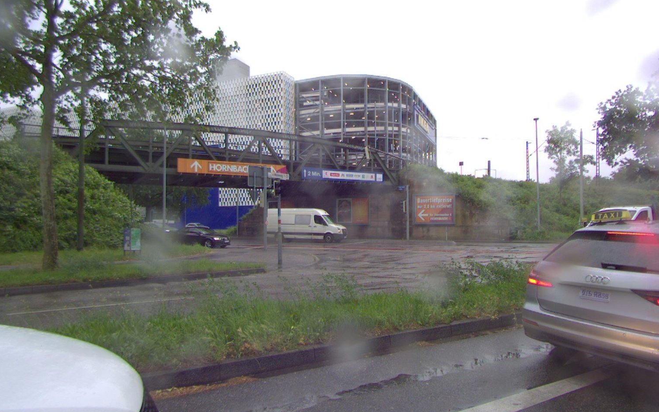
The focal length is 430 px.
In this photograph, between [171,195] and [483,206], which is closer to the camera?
[483,206]

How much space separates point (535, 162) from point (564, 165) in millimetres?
12003

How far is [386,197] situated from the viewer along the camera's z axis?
4286cm

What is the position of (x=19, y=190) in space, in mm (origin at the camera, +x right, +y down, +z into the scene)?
(-16478, -810, 22241)

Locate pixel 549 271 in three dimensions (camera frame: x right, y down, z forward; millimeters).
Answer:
(2122, 611, 4199)

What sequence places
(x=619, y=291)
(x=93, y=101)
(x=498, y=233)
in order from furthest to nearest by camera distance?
(x=498, y=233) → (x=93, y=101) → (x=619, y=291)

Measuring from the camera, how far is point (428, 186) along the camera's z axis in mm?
41360

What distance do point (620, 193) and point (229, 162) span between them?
5516 centimetres

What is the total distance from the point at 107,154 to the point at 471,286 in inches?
1187

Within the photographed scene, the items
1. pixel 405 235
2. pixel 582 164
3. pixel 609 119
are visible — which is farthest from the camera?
pixel 609 119

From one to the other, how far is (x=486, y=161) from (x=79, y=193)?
140 feet

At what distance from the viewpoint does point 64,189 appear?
23.6 meters

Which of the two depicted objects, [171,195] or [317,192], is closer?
[317,192]

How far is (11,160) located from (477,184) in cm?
3881

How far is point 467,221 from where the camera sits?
39866mm

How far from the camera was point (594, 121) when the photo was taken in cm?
5851

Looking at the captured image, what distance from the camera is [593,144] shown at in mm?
62290

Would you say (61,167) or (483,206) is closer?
(61,167)

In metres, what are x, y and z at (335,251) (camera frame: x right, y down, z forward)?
(0.48, 3.34, 32.52)

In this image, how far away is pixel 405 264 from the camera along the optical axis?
14.9 m

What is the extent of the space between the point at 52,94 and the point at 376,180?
33.0m

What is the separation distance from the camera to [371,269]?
525 inches

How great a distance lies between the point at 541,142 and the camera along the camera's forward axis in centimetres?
4919
